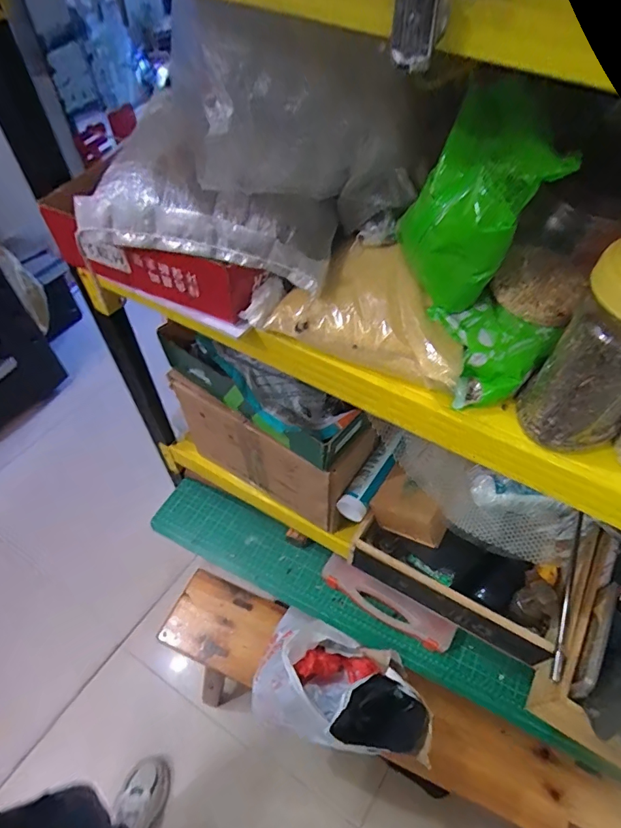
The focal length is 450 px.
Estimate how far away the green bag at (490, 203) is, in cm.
36.7
